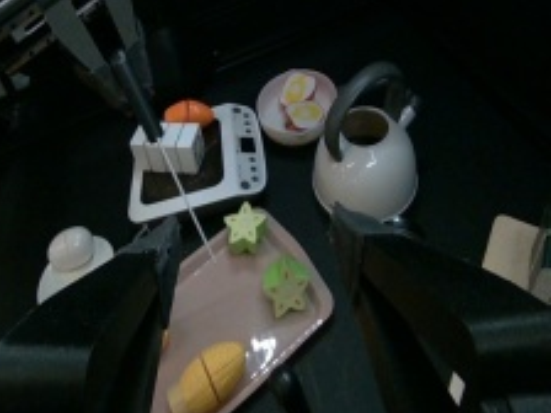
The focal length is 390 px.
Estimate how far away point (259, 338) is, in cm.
42.0
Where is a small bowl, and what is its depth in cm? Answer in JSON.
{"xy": [269, 111], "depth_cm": 64.8}
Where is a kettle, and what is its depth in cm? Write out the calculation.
Position in the image: (365, 156)
Edges: (322, 139), (410, 142)
Apparent span = √((410 - 322)² + (142 - 139)²) = 88 px
Real span ≈ 11.0 cm
Distance from the camera = focal length × real span / apparent span = 390 × 11.0 / 88 = 48.8 cm
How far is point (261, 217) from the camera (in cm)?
49.0
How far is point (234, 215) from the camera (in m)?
0.50
